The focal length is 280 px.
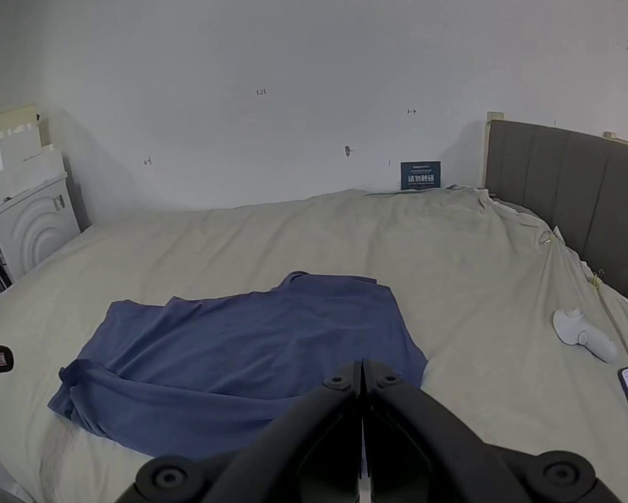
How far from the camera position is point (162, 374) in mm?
398

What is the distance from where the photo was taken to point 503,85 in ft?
2.78

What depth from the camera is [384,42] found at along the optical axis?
0.86 meters

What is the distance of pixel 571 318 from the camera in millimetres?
297

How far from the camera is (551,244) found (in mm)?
489

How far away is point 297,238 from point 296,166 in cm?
49.5

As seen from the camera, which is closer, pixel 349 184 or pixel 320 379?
pixel 320 379

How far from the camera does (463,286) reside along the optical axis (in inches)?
18.39

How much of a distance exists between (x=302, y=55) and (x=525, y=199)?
977 millimetres

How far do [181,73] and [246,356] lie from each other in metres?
1.21

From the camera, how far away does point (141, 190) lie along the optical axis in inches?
50.18

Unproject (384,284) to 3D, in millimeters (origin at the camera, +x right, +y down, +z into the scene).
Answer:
(137, 64, 526)

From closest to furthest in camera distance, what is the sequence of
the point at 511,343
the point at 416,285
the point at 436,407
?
1. the point at 436,407
2. the point at 511,343
3. the point at 416,285

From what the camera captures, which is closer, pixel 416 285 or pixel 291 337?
pixel 291 337

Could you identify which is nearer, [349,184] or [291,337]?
[291,337]

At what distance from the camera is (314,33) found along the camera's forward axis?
87.8cm

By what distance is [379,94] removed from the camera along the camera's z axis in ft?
3.17

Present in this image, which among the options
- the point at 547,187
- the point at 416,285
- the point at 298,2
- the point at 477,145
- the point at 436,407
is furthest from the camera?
the point at 477,145

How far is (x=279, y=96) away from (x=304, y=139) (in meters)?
0.21

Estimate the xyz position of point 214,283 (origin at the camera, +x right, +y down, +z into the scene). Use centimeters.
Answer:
(-23.0, 7.3, 62.0)

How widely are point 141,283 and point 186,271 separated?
0.14 metres

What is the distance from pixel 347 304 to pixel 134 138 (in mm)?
1351

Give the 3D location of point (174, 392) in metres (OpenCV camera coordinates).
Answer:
(-0.220, 0.210, 0.361)
